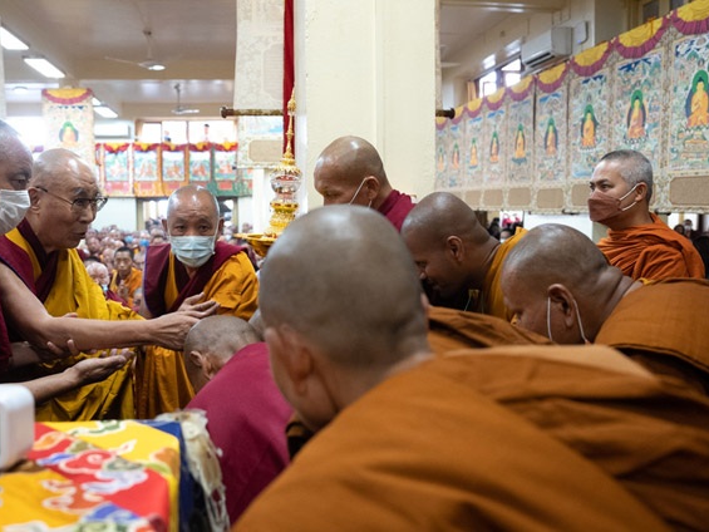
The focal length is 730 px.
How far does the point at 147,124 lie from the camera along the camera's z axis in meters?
20.5

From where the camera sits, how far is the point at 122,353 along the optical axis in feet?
9.41

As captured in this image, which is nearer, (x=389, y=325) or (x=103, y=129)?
(x=389, y=325)

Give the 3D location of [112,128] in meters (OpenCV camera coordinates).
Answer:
(-7.15, -4.06, 21.13)

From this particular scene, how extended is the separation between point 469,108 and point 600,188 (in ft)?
26.1

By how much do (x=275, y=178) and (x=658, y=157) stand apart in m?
4.51

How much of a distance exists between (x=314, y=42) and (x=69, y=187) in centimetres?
137

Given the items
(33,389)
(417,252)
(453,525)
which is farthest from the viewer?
(417,252)

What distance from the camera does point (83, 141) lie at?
467 inches

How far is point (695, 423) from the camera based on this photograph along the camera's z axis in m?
1.19

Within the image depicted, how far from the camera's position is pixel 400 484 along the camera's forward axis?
0.87 metres

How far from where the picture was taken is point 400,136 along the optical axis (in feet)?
11.8

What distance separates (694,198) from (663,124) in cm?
82

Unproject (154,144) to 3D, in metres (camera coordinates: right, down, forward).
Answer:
(-4.80, -2.91, 17.27)

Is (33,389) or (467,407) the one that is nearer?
(467,407)

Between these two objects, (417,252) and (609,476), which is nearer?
(609,476)

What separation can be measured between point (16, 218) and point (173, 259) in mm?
1118

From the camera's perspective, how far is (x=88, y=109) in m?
11.9

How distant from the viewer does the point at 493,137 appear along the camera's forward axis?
10.6m

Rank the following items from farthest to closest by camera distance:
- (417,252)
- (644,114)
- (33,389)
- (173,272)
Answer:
(644,114) → (173,272) → (417,252) → (33,389)

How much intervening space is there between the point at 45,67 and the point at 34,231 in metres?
10.1

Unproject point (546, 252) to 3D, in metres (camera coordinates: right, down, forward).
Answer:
(0.54, -0.04, 2.06)

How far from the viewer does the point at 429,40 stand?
3.59 m
